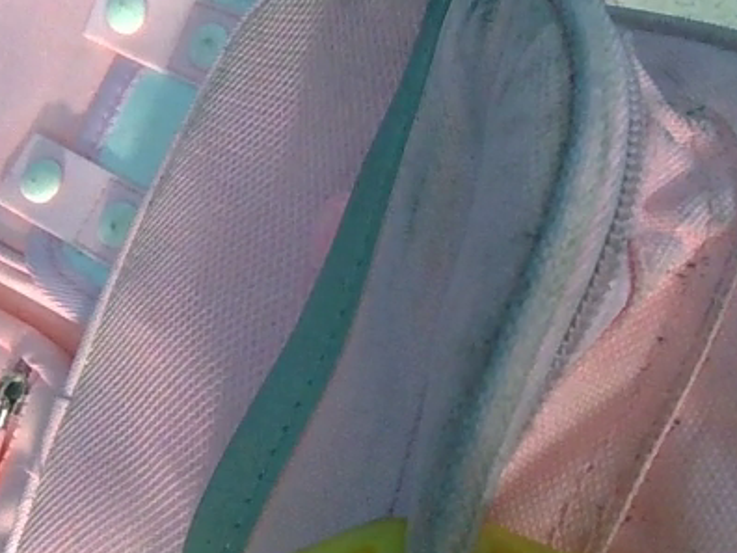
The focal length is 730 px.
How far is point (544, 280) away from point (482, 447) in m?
0.018

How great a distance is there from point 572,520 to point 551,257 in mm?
37

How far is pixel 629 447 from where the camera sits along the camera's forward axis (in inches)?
3.60

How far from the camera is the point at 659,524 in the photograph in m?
0.089

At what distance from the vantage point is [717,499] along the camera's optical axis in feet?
0.286

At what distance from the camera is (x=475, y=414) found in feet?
0.240

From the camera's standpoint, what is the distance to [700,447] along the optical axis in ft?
0.298

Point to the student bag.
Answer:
(717, 354)

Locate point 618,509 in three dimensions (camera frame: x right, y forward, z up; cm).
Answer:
(3.2, 9.0, -3.0)

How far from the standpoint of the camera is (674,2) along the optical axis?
38.4 cm

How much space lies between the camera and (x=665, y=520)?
89 mm

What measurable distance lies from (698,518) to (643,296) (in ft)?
0.094

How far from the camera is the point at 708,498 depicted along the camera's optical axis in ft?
0.287

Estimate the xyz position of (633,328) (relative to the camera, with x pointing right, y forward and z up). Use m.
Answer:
(0.035, 0.092, -0.007)
